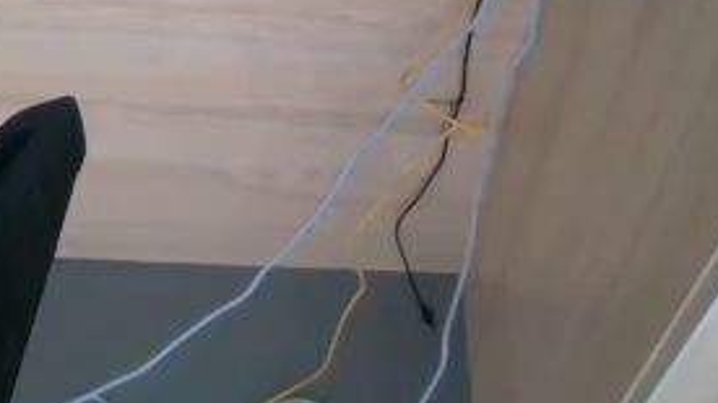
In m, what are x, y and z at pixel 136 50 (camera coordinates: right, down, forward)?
(-0.253, -0.171, 1.004)

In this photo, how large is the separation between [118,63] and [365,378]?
0.52 meters

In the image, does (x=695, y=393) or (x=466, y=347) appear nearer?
(x=695, y=393)

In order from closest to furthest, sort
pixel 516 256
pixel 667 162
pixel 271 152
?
pixel 667 162 < pixel 516 256 < pixel 271 152

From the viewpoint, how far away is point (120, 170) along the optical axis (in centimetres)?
115.8

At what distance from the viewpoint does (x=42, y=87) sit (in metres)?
1.06

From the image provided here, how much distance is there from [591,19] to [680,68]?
0.19 metres

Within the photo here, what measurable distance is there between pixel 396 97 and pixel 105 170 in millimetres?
402

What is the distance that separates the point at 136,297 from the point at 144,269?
4.7 centimetres

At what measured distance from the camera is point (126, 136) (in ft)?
3.64

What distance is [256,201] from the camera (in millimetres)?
1197

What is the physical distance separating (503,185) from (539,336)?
220 mm

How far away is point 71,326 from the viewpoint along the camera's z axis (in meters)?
1.23

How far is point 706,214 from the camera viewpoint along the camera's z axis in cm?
52.9

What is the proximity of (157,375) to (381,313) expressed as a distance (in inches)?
12.37

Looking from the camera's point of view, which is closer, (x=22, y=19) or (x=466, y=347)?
(x=22, y=19)

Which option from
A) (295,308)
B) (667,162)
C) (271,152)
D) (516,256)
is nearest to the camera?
(667,162)

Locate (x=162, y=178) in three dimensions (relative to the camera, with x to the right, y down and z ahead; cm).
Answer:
(-25.7, -3.0, 116.5)

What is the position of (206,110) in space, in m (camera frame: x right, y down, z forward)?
(-0.184, -0.110, 1.074)

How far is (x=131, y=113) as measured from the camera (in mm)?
1077

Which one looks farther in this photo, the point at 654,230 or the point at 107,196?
the point at 107,196

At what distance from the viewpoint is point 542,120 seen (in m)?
0.89

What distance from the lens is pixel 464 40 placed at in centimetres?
97.2
